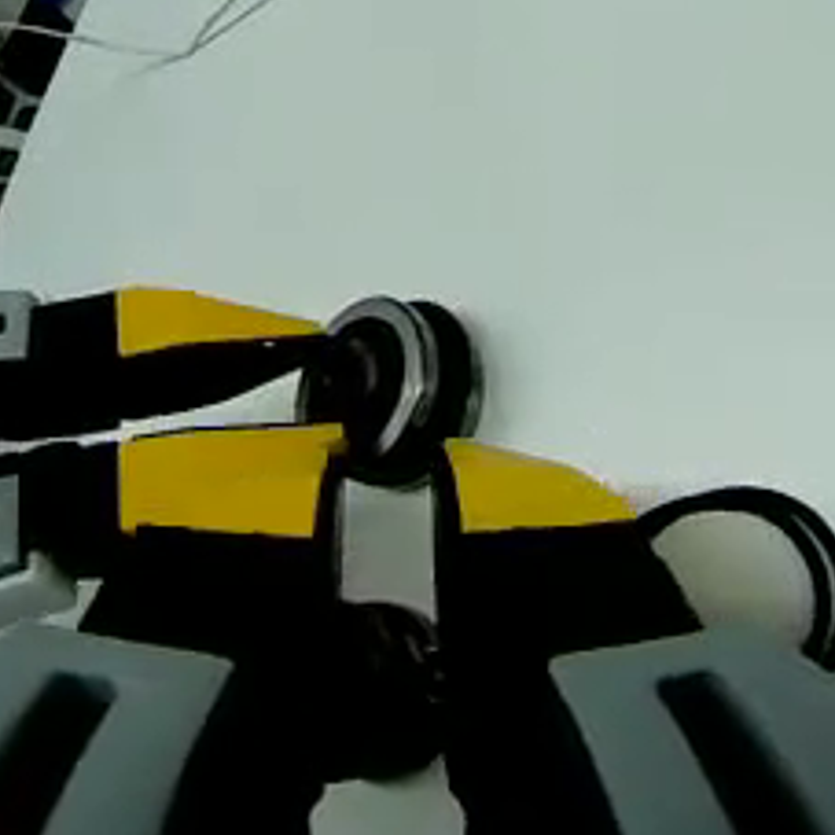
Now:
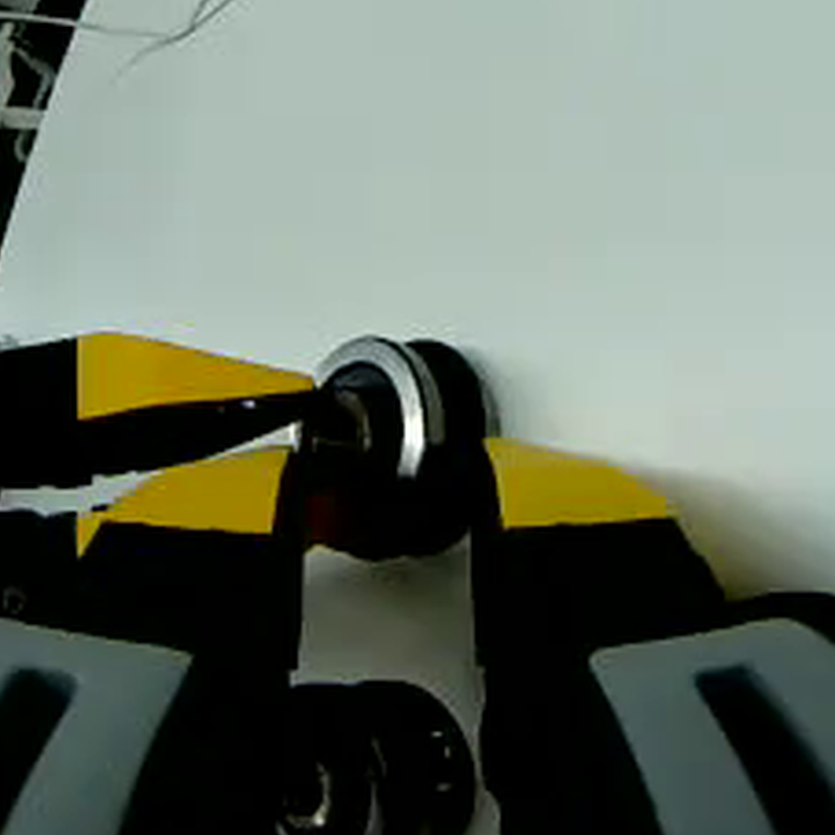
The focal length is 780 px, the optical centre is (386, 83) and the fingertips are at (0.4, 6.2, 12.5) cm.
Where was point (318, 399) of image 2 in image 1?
[330, 343]
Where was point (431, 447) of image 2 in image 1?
[426, 394]
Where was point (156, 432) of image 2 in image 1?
[190, 368]
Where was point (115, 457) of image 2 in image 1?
[154, 394]
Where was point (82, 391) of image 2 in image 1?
[122, 334]
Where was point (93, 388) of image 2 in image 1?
[132, 332]
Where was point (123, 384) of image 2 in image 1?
[159, 328]
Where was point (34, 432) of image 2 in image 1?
[77, 372]
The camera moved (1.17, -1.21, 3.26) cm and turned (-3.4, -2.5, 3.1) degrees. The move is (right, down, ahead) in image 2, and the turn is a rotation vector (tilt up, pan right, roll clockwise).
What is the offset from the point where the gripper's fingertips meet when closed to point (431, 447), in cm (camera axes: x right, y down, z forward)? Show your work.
Same point in image 1: (426, 394)
Lens distortion: too large to triangulate
Depth by eye ≈ 11.5 cm
Right of the camera ≈ 0.7 cm
Down from the camera ≈ 5.8 cm
Offset = (right, down, depth) − fingertips = (0.7, 5.8, 11.5) − (0.4, 6.2, 12.5) = (0.3, -0.4, -1.0) cm
Would closing now pinch that exact spot? yes
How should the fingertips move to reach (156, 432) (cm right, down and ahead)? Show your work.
Same point in image 1: (190, 368)
Lens distortion: too large to triangulate
Depth by eye ≈ 13.3 cm
Right of the camera ≈ -4.4 cm
Down from the camera ≈ 6.6 cm
Offset = (right, down, depth) − fingertips = (-4.4, 6.6, 13.3) − (0.4, 6.2, 12.5) = (-4.8, 0.4, 0.8) cm
Would closing now pinch that exact spot? maybe
